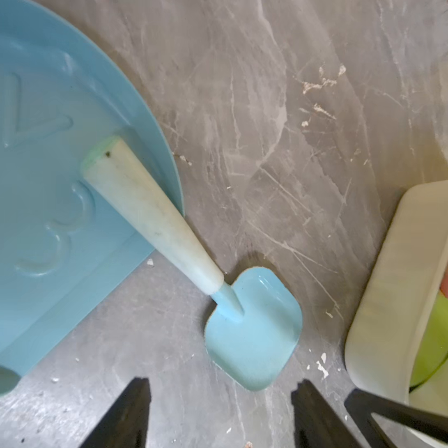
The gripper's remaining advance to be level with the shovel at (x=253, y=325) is 3.9 in.
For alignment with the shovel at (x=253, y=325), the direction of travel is right.
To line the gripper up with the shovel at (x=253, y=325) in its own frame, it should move 1.2 in right and 2.5 in down.
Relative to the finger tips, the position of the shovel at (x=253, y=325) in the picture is higher.
